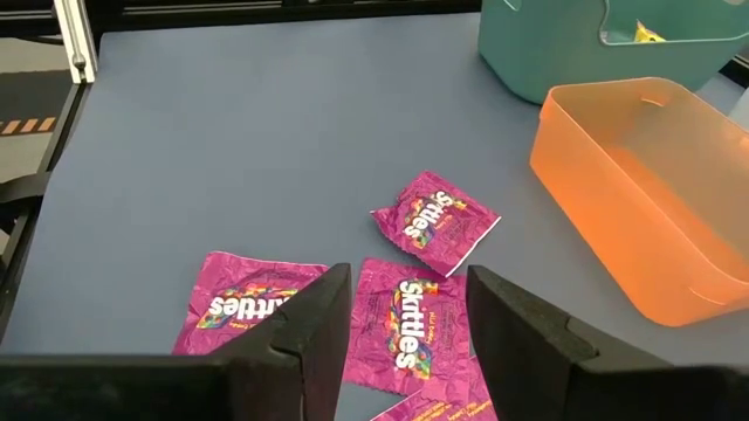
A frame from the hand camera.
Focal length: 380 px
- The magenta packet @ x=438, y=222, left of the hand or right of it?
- Right for the magenta packet @ x=438, y=222.
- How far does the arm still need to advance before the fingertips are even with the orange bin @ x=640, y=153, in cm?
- 24.4 cm in the pointing direction.
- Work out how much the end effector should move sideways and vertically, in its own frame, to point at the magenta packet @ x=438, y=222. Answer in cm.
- Aligning the claw with the magenta packet @ x=438, y=222 in the tool frame takes 3.3 cm to the right and 4.8 cm down.
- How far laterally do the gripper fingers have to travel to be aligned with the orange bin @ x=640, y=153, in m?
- My estimate is 0.228 m to the right.
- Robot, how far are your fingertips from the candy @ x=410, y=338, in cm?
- The fingertips are 12.5 cm from the candy @ x=410, y=338.
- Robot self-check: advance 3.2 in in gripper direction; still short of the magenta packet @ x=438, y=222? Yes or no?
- Yes
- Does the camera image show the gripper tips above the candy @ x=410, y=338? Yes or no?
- Yes.
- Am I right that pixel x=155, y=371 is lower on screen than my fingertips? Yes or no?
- Yes.
